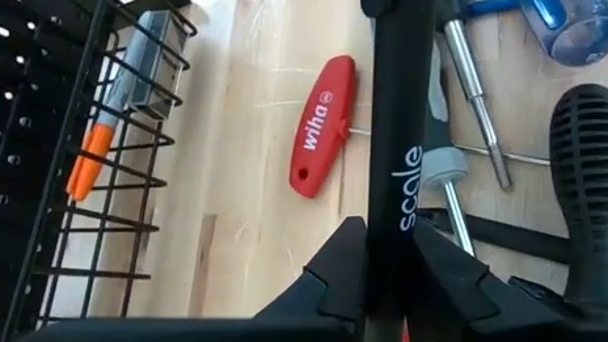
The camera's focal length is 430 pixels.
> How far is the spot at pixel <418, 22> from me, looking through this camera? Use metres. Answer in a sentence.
The camera is separated from the spot at pixel <418, 22> by 0.066 m.
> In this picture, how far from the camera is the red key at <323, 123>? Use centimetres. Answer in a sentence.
The camera sees the red key at <323, 123> at a depth of 21.9 cm.
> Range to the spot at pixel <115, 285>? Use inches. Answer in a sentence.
Seen from the camera, the spot at pixel <115, 285> lies at a depth of 11.0 in.
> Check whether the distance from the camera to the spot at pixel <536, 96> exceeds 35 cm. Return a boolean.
false
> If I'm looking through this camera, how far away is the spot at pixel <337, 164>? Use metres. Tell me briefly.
The depth of the spot at pixel <337, 164> is 0.225 m.
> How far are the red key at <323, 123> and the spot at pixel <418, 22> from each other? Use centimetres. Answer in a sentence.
Taking depth into account, the red key at <323, 123> and the spot at pixel <418, 22> are 15.3 cm apart.
